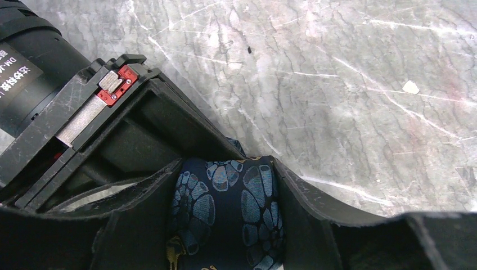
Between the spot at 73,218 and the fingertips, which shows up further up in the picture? the fingertips
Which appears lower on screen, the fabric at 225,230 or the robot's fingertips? the fabric at 225,230
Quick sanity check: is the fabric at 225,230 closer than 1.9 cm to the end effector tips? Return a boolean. false
